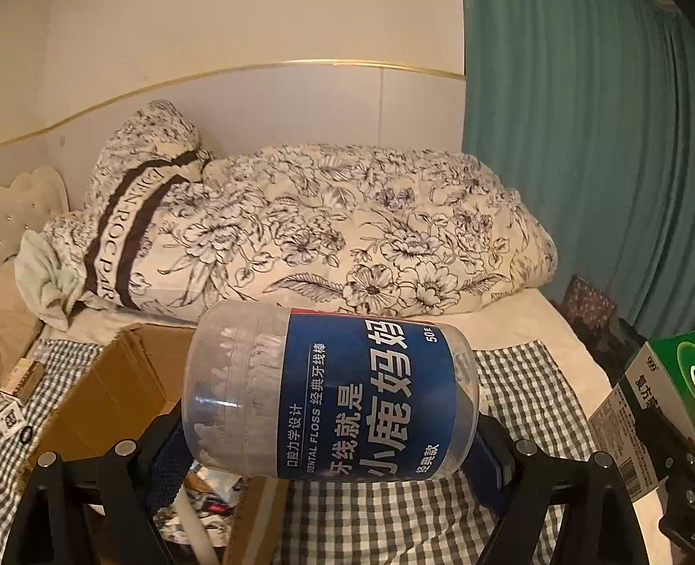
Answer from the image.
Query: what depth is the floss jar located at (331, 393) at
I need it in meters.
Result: approx. 0.077 meters
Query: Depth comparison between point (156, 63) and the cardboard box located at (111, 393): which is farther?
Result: point (156, 63)
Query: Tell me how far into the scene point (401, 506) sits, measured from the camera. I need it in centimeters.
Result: approx. 28.6 centimeters
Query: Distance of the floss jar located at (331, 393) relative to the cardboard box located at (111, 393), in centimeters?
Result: approx. 36.0 centimeters
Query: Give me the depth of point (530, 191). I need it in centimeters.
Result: approx. 123.5 centimeters
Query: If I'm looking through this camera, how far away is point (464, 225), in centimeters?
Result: approx. 62.5 centimeters
